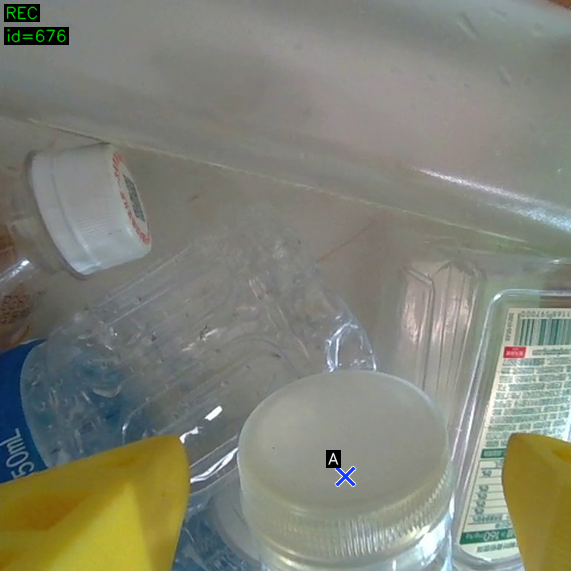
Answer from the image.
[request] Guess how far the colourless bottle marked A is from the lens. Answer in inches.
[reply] 3
